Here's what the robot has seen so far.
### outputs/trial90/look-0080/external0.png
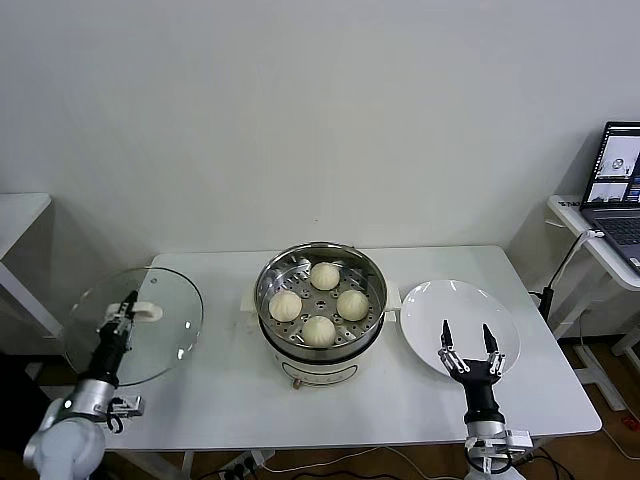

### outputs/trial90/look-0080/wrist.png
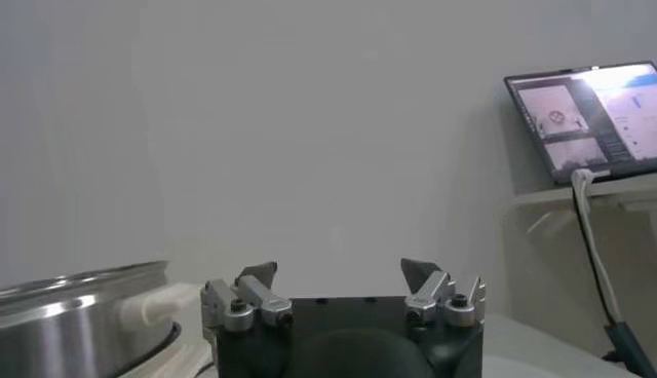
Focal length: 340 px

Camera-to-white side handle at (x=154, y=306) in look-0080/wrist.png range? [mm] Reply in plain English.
Looks like 262mm.
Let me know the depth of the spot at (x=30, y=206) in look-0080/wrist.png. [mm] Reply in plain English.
Depth: 609mm.
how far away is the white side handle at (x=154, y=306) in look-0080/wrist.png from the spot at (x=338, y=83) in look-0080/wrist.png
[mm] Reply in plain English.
About 528mm apart.
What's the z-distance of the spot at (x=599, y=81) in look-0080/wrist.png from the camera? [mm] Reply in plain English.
It's roughly 687mm from the lens.
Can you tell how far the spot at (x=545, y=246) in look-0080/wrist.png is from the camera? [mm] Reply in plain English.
Close to 619mm.
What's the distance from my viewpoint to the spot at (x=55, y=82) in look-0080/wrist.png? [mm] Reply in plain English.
Estimated at 619mm.
